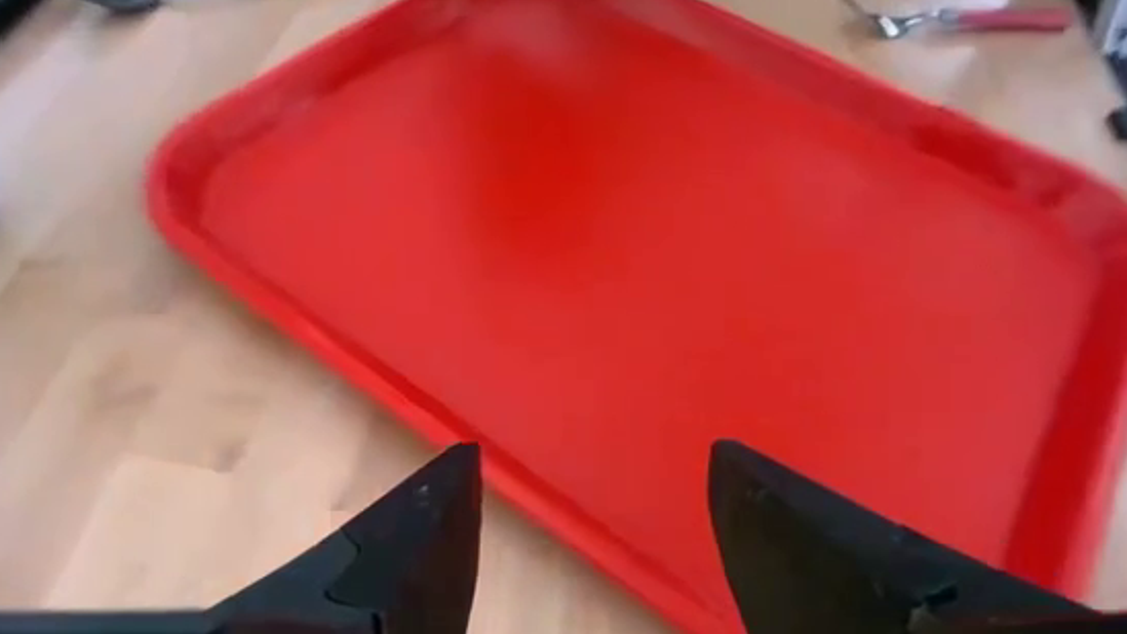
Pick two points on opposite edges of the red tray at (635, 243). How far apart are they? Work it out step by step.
Actual size ≈ 44.6 cm
Opposite edges: (210, 109), (1107, 507)
Size in the image = √((1107 − 210)² + (507 − 109)²) = 981 px
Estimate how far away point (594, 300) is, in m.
0.320
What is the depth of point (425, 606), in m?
0.072
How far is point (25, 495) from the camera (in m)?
0.255
